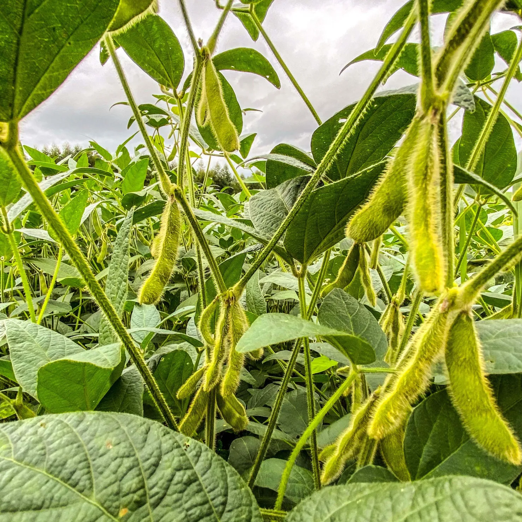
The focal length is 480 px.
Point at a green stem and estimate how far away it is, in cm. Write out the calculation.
Position in the image: (86, 270)
Opposite edges: (10, 124), (175, 428)
Span in the image = √((175 - 10)² + (428 - 124)²) = 346 px
Real span ≈ 11.8 cm
Depth = focal length · real span / span in the image = 480 · 11.8 / 346 = 16.4 cm
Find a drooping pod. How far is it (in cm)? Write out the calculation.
Position in the image: (477, 392)
Opposite edges: (452, 322), (503, 459)
Span in the image = √((503 - 452)² + (459 - 322)²) = 146 px
Real span ≈ 4.4 cm
Depth = focal length · real span / span in the image = 480 · 4.4 / 146 = 14.5 cm
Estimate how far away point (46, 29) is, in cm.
13.0
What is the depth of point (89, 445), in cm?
13.6
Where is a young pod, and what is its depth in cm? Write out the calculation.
Position in the image: (427, 212)
Opposite edges: (423, 128), (428, 293)
Span in the image = √((428 - 423)² + (293 - 128)²) = 165 px
Real span ≈ 4.7 cm
Depth = focal length · real span / span in the image = 480 · 4.7 / 165 = 13.7 cm
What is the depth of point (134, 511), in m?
0.131
